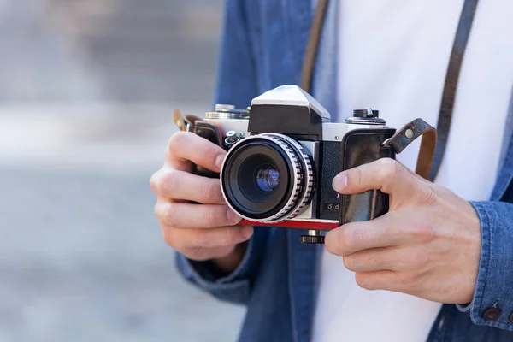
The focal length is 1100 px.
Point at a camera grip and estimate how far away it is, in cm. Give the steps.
Pixel: (358, 156)
Edge pixels: (359, 221), (368, 129)
Size in pixels = √((368 − 359)² + (221 − 129)²) = 92 px
Physical size ≈ 6.5 cm
Depth = focal length × physical size / size in pixels = 1100 × 6.5 / 92 = 77.7 cm
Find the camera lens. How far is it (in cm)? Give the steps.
Pixel: (267, 178)
Edge pixels: (221, 176), (313, 180)
Size in pixels = √((313 − 221)² + (180 − 176)²) = 92 px
Physical size ≈ 6.6 cm
Depth = focal length × physical size / size in pixels = 1100 × 6.6 / 92 = 78.9 cm
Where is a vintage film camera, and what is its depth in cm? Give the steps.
Pixel: (295, 161)
Edge pixels: (196, 133), (387, 197)
Size in pixels = √((387 − 196)² + (197 − 133)²) = 201 px
Physical size ≈ 14.6 cm
Depth = focal length × physical size / size in pixels = 1100 × 14.6 / 201 = 79.9 cm
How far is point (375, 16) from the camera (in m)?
0.862
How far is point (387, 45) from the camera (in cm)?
85.3
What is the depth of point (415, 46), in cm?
83.9
